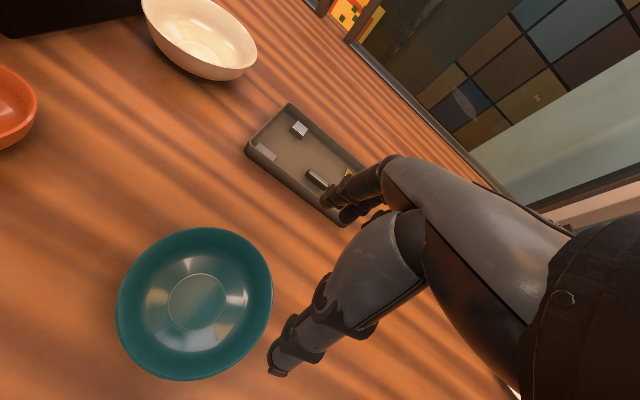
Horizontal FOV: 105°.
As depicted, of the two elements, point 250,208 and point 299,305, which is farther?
point 250,208

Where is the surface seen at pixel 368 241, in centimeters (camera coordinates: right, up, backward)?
(1.8, -1.5, -8.9)

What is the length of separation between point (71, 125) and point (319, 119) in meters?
0.412

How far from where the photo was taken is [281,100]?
1.698 feet

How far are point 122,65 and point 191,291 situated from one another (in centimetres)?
33.3

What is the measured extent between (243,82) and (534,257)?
524mm

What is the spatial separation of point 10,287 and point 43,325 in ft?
0.135

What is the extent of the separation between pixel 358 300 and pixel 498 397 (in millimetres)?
610

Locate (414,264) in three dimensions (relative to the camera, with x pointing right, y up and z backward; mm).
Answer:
(31, -21, -81)

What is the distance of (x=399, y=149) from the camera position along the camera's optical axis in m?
0.727

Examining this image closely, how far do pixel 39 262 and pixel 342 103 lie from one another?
0.624 metres

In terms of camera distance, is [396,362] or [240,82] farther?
[240,82]

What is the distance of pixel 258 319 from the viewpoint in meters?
0.260

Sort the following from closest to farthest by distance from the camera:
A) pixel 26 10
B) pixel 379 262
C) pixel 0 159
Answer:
pixel 379 262, pixel 0 159, pixel 26 10

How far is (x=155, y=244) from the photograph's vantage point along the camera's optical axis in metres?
0.228

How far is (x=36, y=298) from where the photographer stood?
0.207 meters

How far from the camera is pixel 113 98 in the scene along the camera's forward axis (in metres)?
0.321

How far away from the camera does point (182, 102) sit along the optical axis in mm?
378

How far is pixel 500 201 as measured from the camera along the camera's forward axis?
0.073 meters

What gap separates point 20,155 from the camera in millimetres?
243

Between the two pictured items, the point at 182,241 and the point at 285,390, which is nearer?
the point at 182,241

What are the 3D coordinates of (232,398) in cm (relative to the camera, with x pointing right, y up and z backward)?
(-8.9, -20.1, -24.9)

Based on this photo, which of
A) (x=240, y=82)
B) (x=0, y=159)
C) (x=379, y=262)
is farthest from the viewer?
(x=240, y=82)
